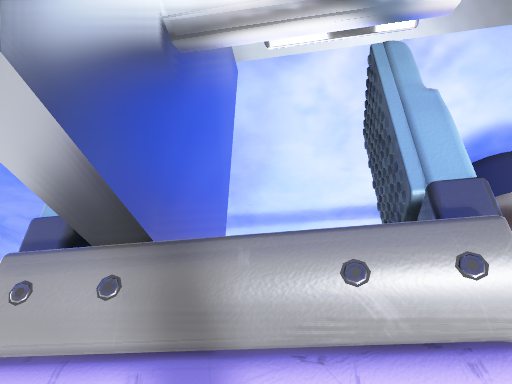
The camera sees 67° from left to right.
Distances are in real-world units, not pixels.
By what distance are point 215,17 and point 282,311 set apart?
6.7cm

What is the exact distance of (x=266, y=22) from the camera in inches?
3.54

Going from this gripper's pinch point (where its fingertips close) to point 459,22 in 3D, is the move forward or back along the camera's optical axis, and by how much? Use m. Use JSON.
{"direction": "forward", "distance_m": 0.035}

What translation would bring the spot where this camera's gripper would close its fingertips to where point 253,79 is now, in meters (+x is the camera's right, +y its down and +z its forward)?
(-0.002, -0.042, 0.109)

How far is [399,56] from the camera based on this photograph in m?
0.101

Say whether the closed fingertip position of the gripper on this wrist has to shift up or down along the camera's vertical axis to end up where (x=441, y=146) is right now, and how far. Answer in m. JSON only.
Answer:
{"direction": "down", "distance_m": 0.018}

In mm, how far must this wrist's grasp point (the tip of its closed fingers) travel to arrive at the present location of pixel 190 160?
38

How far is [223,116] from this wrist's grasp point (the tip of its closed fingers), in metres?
0.021

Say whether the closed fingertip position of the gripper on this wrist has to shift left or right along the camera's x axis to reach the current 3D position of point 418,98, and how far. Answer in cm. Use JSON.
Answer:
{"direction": "right", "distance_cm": 3.8}

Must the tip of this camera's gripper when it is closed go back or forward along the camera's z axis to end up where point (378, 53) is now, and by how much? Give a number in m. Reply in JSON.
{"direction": "back", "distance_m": 0.024}

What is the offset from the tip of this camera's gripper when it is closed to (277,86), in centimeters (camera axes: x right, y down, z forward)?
(1.3, -3.9, 11.3)

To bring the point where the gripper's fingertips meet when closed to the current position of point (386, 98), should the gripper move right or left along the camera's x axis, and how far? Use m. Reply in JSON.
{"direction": "right", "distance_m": 0.032}

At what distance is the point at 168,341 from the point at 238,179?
262 mm

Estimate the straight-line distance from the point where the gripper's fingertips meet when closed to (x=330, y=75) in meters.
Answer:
0.123

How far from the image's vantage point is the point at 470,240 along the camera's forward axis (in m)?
0.062

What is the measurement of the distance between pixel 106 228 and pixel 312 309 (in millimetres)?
40

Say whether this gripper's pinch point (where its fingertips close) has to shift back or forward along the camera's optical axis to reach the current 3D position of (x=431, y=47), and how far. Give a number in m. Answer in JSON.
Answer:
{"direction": "forward", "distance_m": 0.089}

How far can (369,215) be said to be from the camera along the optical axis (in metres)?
0.362

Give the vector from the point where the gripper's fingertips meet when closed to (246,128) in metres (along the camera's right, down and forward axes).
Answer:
(-0.007, -0.017, 0.144)

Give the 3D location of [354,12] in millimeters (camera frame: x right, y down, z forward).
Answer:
(22, -41, 88)
